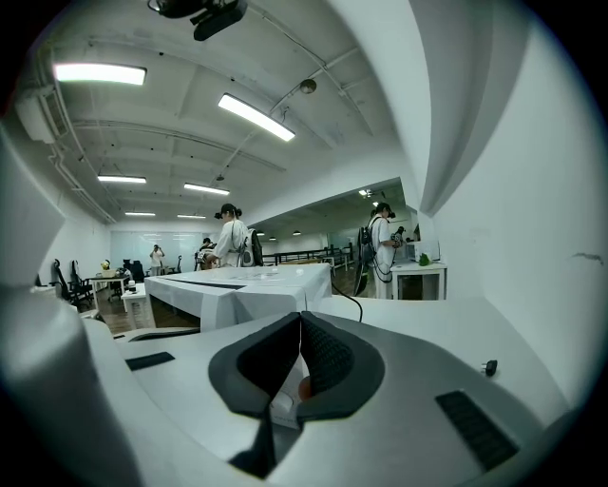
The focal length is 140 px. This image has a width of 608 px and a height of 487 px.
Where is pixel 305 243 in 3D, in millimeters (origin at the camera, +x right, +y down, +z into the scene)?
(108, 69, 5401)

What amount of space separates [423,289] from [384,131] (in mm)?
2874

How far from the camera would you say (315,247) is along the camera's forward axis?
525.7 centimetres

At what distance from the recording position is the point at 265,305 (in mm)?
144

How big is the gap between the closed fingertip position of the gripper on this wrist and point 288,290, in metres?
0.043

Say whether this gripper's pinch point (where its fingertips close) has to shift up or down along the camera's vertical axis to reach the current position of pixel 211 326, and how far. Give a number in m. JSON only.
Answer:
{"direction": "down", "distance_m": 0.043}

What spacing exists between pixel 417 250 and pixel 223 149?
3.908 m

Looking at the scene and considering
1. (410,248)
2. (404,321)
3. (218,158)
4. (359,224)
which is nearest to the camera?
(404,321)

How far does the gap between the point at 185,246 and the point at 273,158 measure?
5.239m

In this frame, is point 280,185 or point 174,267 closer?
point 280,185

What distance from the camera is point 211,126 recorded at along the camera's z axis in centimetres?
197.2

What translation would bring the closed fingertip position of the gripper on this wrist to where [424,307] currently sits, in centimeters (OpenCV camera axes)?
(55.4, 24.6, 39.2)

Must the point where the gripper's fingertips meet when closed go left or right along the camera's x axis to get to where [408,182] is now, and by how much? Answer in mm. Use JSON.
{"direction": "right", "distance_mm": 1721}

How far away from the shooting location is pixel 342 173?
2.704 metres

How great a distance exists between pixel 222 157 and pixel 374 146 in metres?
3.532

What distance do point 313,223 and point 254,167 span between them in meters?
2.675

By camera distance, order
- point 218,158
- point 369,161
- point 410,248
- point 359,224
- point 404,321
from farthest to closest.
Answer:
point 359,224 → point 218,158 → point 369,161 → point 410,248 → point 404,321

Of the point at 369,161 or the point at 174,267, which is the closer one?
the point at 369,161

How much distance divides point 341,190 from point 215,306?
296.9 cm

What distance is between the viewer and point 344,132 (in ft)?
7.776

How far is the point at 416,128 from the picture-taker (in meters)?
0.608

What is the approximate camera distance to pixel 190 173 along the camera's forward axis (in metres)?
3.468

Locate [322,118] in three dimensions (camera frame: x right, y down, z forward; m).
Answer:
(0.342, -2.101, 2.014)

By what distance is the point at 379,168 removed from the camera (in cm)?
222.2

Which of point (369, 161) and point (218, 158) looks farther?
point (218, 158)

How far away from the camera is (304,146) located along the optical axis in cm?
288.7

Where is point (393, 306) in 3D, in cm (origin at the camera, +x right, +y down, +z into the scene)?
(43.9, 31.6, 59.0)
